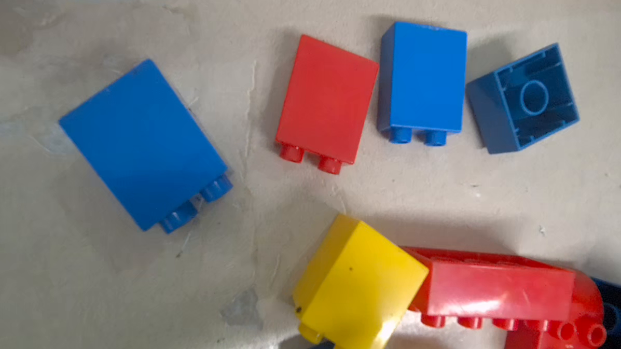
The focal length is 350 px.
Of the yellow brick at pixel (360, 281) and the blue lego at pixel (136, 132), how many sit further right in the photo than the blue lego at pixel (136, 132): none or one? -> One.
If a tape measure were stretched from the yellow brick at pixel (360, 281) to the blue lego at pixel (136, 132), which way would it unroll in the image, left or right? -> Left.
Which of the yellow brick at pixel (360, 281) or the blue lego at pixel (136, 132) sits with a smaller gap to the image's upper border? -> The blue lego.
